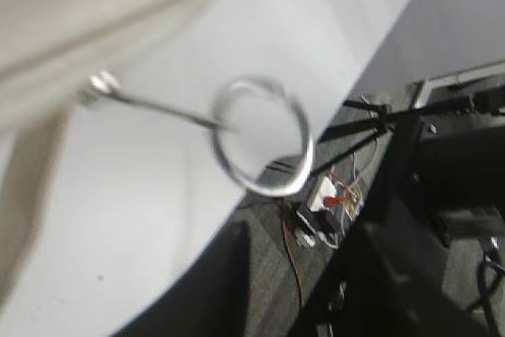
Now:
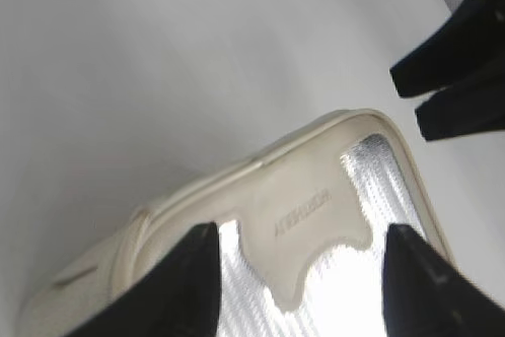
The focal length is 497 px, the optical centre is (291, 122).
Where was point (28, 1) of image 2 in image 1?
out of view
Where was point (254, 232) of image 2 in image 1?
out of view
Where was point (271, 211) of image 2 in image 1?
out of view
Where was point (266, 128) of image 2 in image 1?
out of view
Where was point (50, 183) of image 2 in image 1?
out of view
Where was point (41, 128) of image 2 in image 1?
out of view
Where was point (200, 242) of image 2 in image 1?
on the gripper
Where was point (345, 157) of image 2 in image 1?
out of view
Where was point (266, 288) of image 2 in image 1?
out of view
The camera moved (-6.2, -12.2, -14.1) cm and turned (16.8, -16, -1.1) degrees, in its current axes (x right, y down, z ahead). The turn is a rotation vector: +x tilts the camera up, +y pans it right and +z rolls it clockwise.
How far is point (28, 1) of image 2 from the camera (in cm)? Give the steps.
Match in image 1: out of view, so can't triangulate
Depth ~ 35.5 cm
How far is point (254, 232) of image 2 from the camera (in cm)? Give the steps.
Match in image 1: out of view, so can't triangulate
Depth ~ 22.4 cm
